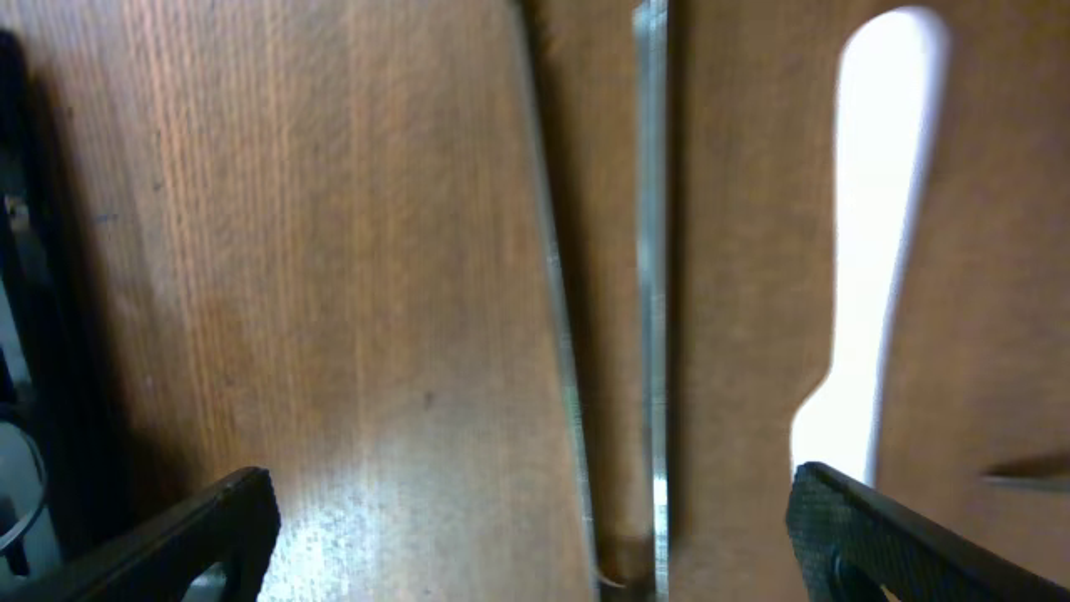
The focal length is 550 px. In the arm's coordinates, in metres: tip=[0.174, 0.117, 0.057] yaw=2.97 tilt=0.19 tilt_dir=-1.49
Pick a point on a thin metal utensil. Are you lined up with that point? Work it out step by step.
Thin metal utensil: at (651, 301)
Where the gripper would land: (545, 351)
Offset right in the picture ≈ 0.031 m
Offset up in the picture ≈ 0.016 m
Picture right, in the arm's axes = (cos(yaw), sin(yaw)) = (cos(2.97), sin(2.97)) = (-0.985, 0.171)
Picture up, in the arm's axes = (-sin(yaw), cos(yaw)) = (-0.171, -0.985)
Move = offset right × picture right + offset up × picture up = 0.031 × (-0.985, 0.171) + 0.016 × (-0.171, -0.985) = (-0.033, -0.010) m
Goal = tip + move = (0.174, 0.117) + (-0.033, -0.010) = (0.141, 0.107) m
Distance to move = √((-0.033)² + (-0.010)²) = 0.034 m
Lined up (within 0.02 m)? 0.034 ≥ 0.02, so no
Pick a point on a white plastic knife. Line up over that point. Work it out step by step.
White plastic knife: at (881, 201)
Where the gripper would land: (545, 351)
Offset right in the picture ≈ 0.090 m
Offset up in the picture ≈ 0.047 m
Picture right, in the arm's axes = (cos(yaw), sin(yaw)) = (cos(2.97), sin(2.97)) = (-0.985, 0.171)
Picture up, in the arm's axes = (-sin(yaw), cos(yaw)) = (-0.171, -0.985)
Move = offset right × picture right + offset up × picture up = 0.090 × (-0.985, 0.171) + 0.047 × (-0.171, -0.985) = (-0.097, -0.031) m
Goal = tip + move = (0.174, 0.117) + (-0.097, -0.031) = (0.077, 0.086) m
Distance to move = √((-0.097)² + (-0.031)²) = 0.102 m
Lined up already (within 0.02 m)? 0.102 ≥ 0.02, so no
